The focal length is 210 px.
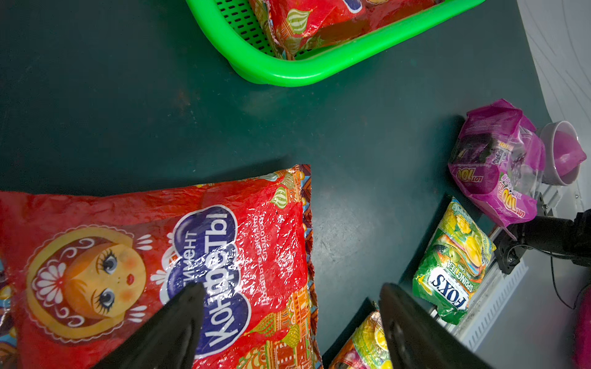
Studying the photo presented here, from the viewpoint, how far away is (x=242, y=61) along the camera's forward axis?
0.428 feet

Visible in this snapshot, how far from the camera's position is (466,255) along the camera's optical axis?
0.320m

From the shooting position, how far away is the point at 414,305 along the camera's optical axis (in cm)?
7.6

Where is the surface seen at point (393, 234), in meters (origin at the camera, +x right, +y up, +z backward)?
(0.149, -0.077, -0.307)

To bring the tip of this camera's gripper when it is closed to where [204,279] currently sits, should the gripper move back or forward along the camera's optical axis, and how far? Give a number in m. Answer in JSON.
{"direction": "forward", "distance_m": 0.068}

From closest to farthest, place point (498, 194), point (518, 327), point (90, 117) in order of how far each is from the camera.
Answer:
1. point (90, 117)
2. point (498, 194)
3. point (518, 327)

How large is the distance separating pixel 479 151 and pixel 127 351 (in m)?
0.435

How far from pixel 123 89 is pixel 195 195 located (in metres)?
0.111

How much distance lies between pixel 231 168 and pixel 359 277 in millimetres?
218

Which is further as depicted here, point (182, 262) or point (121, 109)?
point (121, 109)

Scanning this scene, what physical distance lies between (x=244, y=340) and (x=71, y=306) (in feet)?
0.422

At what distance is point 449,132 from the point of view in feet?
1.173

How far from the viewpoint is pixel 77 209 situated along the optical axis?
14.6 centimetres

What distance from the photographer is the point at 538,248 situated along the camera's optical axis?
40.1cm

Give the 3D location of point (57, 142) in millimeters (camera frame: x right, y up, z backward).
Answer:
(-195, 29, -170)

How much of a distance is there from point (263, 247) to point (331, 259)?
0.370 feet

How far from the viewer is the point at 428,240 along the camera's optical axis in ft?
1.102

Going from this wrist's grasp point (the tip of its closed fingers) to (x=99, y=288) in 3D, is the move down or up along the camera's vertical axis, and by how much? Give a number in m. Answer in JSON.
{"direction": "down", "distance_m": 0.018}

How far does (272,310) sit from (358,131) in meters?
0.228

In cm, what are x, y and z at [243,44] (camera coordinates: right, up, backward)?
(-3.1, 7.9, -12.9)

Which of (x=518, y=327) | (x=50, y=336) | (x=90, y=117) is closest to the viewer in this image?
(x=50, y=336)

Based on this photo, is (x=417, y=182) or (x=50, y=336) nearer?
(x=50, y=336)

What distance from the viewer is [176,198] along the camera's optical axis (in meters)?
0.177

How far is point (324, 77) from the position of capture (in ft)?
0.498

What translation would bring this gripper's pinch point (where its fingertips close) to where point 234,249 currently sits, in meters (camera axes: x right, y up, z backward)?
(-0.050, -0.006, -0.081)

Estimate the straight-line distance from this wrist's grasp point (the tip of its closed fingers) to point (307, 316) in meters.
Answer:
0.153

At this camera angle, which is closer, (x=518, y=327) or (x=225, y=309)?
(x=225, y=309)
